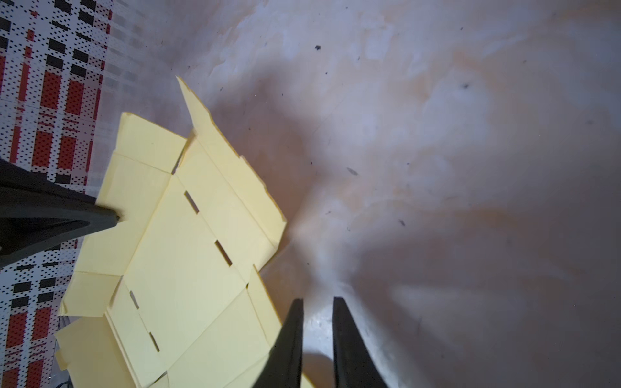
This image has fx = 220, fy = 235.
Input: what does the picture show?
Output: it shows a pale yellow, partly folded cardboard piece on a mottled whitish surface, with dark gripper parts at the left and bottom.
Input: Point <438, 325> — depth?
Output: Roughly 8.6cm.
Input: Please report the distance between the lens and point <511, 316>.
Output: Roughly 7.5cm.
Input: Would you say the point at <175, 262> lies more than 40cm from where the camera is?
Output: Nope.
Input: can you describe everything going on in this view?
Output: a pale yellow, unfolded cardboard box with flaps and slots sits on the left, with a dark gripper-like tool touching its edge. the surface to the right is a mottled whitish colour with a few dark specks, and there's a red, black and white patterned material along the left side. two dark fingertips poke up from the bottom edge.
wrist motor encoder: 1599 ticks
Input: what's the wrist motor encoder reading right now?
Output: it's reading 1599 ticks.
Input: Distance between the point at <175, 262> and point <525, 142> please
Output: Roughly 22.8cm.
